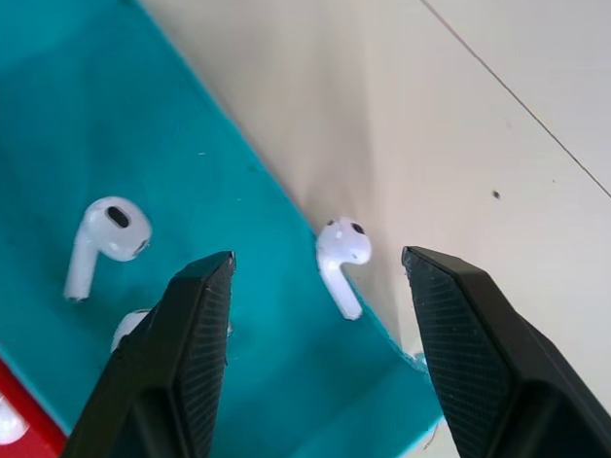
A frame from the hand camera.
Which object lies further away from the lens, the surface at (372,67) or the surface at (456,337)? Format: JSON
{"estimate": "surface at (372,67)"}
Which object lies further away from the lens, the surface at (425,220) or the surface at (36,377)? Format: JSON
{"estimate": "surface at (425,220)"}
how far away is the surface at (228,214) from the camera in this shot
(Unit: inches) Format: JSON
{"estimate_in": 5.7}
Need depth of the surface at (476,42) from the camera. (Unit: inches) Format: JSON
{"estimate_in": 6.5}
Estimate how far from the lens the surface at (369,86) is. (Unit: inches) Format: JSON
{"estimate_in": 6.2}
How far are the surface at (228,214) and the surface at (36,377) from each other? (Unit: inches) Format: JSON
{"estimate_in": 3.2}
